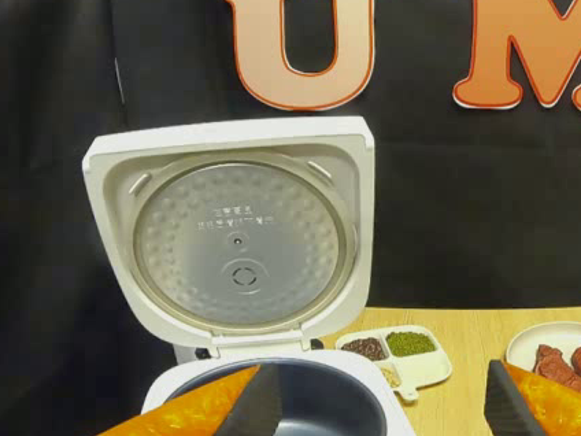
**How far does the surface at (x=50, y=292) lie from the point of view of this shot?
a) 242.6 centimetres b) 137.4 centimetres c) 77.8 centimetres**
c

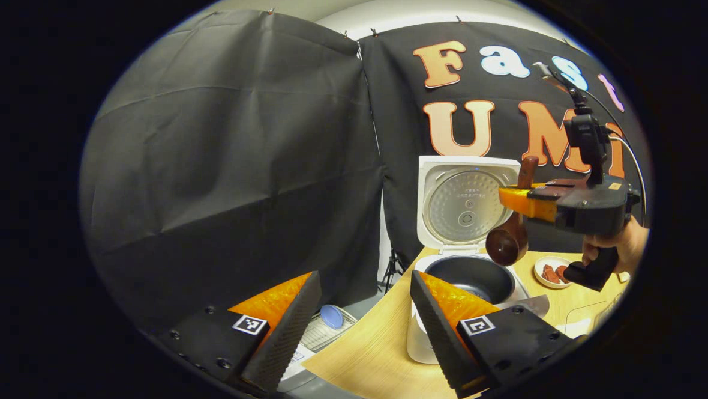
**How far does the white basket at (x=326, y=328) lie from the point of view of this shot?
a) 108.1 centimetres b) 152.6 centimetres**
a

